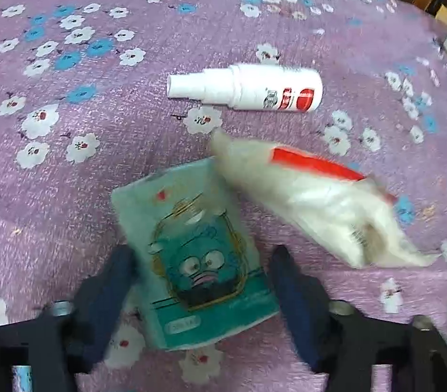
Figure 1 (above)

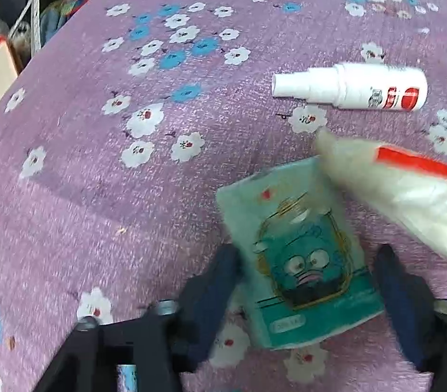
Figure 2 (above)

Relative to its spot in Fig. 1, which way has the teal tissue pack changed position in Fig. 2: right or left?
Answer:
Right
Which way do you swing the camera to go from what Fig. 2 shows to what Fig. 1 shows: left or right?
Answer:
Right
